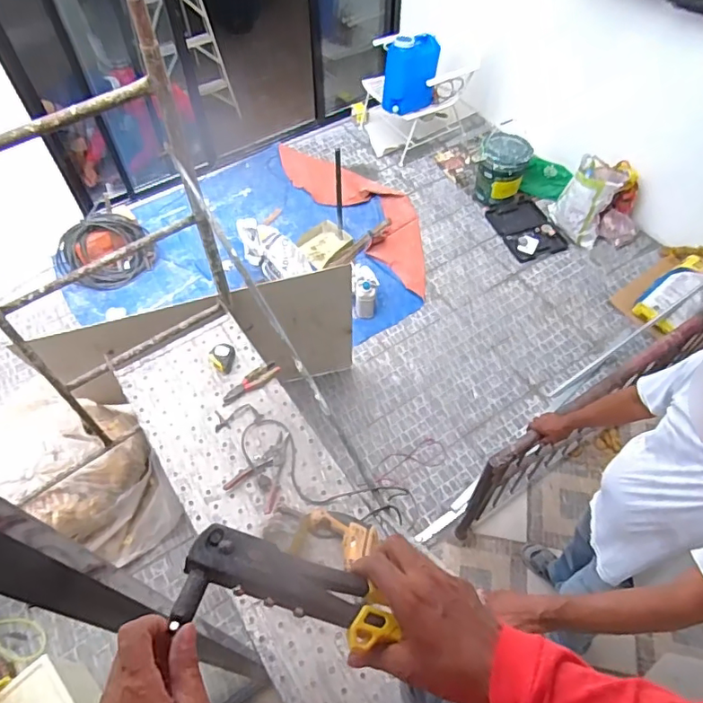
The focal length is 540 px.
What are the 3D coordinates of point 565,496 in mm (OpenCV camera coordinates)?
(946, 641, 2379)

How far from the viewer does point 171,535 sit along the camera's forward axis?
2.374 m

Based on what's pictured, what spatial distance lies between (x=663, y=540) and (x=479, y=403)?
1579 mm

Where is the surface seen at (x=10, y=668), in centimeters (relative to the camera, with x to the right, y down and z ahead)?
(-130.5, 121.3, 205.2)

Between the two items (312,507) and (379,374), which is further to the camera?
(379,374)

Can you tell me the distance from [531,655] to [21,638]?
2497 millimetres

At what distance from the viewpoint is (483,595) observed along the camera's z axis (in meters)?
1.126

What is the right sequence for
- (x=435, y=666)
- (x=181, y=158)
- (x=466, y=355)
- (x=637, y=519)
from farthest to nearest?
1. (x=466, y=355)
2. (x=181, y=158)
3. (x=637, y=519)
4. (x=435, y=666)

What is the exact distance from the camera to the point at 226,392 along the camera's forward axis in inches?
67.16

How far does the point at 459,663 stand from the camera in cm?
38.9

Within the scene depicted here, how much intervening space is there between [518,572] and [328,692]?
127.6 cm

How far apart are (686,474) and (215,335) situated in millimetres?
1410

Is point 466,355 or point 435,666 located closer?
point 435,666

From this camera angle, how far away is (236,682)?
2.063 meters

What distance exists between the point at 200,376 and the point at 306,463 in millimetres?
486

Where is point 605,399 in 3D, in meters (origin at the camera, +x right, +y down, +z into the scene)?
(0.718, 0.138, 1.517)

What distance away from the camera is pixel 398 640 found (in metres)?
0.431

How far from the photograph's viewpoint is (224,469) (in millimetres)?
1563

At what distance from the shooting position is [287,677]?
50.20 inches

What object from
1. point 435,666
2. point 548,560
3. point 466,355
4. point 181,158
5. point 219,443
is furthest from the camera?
point 466,355

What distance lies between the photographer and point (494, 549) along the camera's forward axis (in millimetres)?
2314

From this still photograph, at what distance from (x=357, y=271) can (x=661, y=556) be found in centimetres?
207.0
